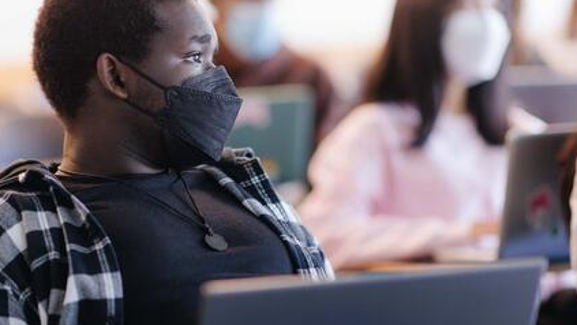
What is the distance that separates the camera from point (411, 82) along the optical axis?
5261mm

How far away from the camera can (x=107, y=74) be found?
2.83 m

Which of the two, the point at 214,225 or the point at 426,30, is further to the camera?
the point at 426,30

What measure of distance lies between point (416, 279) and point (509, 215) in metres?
2.37

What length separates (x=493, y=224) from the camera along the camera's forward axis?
15.8 feet

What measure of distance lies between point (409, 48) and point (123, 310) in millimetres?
2683

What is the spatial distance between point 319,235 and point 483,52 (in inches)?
22.8

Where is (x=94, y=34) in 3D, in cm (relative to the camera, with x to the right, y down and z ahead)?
(-24, -16, 282)

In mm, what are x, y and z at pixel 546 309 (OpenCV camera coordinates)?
(528, 300, 4603)

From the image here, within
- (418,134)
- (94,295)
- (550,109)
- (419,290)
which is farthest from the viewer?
(550,109)

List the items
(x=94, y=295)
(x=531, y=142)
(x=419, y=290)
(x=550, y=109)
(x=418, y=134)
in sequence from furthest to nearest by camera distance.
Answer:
1. (x=550, y=109)
2. (x=418, y=134)
3. (x=531, y=142)
4. (x=94, y=295)
5. (x=419, y=290)

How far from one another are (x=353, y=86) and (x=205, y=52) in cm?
866

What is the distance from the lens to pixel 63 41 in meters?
2.83

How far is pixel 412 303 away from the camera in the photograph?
204cm

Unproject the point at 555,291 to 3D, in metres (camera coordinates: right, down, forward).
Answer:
(0.55, 0.27, 4.63)

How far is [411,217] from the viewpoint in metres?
5.17

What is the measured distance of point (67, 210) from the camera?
2.69m

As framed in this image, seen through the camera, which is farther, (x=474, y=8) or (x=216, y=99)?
(x=474, y=8)

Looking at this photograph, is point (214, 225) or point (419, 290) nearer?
point (419, 290)

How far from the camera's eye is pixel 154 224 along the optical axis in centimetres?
277

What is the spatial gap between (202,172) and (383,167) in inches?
86.1

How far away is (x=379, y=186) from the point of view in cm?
516

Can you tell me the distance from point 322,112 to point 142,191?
431 centimetres
